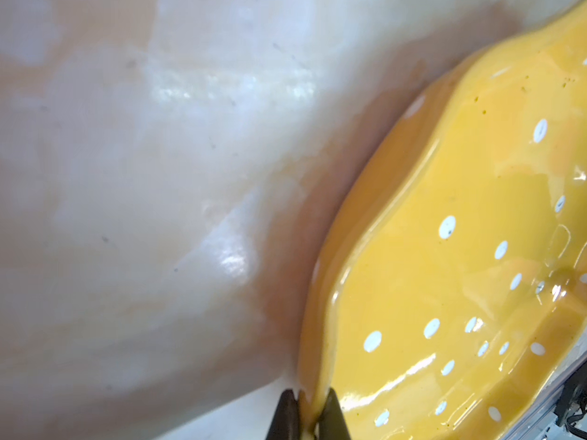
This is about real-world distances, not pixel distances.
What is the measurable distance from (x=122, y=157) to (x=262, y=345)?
64 mm

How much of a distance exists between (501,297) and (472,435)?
0.239ft

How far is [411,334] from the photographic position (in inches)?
4.70

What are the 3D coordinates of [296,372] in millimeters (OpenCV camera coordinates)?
(1, 50, 109)

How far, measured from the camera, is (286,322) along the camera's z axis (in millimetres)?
99

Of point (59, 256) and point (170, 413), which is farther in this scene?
point (170, 413)

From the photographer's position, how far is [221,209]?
0.08 meters

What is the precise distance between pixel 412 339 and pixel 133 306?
0.10 m

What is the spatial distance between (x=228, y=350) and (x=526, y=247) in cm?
13.8

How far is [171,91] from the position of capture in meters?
0.06

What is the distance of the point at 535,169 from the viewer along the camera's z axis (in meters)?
0.12

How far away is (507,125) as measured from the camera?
0.10 meters

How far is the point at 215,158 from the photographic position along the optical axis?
0.07 m

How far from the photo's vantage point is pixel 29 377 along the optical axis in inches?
2.70

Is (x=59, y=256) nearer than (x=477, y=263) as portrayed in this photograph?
Yes

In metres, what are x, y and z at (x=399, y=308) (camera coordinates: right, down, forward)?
(0.038, 0.030, 0.111)

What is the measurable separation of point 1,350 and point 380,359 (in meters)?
0.11

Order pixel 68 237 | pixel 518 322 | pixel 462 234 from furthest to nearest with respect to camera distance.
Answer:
1. pixel 518 322
2. pixel 462 234
3. pixel 68 237

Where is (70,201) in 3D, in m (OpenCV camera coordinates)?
(-0.042, -0.003, 0.062)

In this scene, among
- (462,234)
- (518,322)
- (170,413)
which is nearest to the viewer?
(170,413)

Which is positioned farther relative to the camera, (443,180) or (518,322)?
(518,322)

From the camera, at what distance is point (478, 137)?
9.8 centimetres

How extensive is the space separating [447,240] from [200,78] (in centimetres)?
9.3
